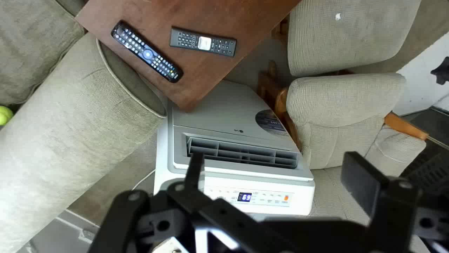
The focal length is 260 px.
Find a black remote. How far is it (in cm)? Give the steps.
Pixel: (124, 33)
Opposite edges: (141, 59), (152, 45)
Span in the image = √((152 − 141)² + (59 − 45)²) = 18 px
Physical span ≈ 5.0 cm
Distance from the camera = focal length × physical span ÷ span in the image = 260 × 5.0 ÷ 18 = 72.2 cm
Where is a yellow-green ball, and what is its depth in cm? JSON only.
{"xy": [7, 112], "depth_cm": 84.9}
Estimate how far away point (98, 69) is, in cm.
66.8
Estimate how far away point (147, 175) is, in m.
1.577
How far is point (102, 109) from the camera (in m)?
0.660
